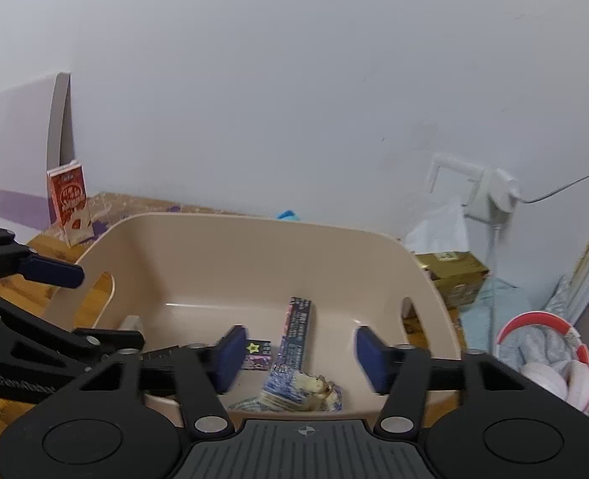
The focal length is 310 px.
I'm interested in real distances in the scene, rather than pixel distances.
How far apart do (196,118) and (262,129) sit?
12.6 cm

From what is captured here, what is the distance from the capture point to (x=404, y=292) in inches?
11.16

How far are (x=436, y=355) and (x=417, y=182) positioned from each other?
34.2 cm

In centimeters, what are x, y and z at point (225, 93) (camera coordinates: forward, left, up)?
(48.3, 11.5, 24.5)

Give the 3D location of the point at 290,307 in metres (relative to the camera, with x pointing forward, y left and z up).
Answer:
(0.335, 0.004, -0.072)

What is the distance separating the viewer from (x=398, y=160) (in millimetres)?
474

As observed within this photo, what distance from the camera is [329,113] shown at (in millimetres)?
465

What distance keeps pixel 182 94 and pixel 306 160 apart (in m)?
0.256

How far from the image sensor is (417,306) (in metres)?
0.257

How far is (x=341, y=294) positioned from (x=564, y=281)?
0.506m

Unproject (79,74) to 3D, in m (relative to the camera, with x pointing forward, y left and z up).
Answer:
(0.511, 0.479, 0.375)

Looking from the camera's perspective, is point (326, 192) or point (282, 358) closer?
point (282, 358)

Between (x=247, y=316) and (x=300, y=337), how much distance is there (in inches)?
2.88

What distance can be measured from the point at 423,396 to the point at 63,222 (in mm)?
526

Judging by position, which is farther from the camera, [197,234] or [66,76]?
[66,76]

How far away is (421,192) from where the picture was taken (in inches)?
19.12

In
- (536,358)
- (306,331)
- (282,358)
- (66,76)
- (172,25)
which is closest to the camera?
(282,358)

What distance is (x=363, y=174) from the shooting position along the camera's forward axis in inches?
19.61

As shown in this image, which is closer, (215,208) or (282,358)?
(282,358)

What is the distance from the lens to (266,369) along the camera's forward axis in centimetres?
28.1

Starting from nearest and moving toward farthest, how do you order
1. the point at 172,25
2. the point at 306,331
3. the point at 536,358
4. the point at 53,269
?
1. the point at 53,269
2. the point at 306,331
3. the point at 536,358
4. the point at 172,25

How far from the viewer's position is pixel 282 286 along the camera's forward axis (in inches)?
13.47

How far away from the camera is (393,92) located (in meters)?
0.425
